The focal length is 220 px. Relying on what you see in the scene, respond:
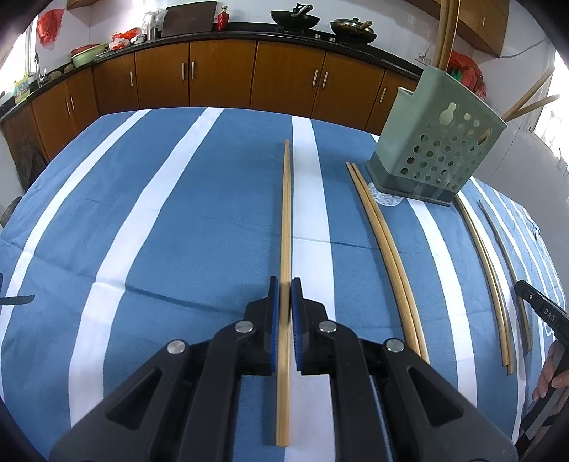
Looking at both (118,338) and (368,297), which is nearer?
(118,338)

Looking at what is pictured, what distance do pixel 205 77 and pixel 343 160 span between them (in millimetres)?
1169

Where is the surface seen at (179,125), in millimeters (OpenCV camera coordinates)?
(-135, -136, 234)

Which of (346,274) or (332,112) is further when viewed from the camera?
(332,112)

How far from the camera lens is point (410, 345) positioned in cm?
10.9

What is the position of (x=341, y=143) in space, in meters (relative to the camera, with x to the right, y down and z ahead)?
(0.073, -0.114, 0.258)

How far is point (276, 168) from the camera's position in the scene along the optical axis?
0.651 ft

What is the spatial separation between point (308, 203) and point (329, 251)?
47mm

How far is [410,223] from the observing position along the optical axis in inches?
7.27

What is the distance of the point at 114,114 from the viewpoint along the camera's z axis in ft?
0.834

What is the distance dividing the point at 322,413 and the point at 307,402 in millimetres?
11

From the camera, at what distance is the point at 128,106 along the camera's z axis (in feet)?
3.200

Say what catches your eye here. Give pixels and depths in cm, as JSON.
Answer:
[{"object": "green holder", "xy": [437, 153], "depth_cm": 16.6}, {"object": "striped tablecloth", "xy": [178, 231], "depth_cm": 13.8}]

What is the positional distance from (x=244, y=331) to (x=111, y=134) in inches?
12.58

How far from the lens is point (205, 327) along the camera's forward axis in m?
0.104

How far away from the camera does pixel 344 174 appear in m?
0.212

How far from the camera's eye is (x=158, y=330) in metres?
0.096

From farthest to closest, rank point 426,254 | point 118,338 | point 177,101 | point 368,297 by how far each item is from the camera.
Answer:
point 177,101 → point 426,254 → point 368,297 → point 118,338
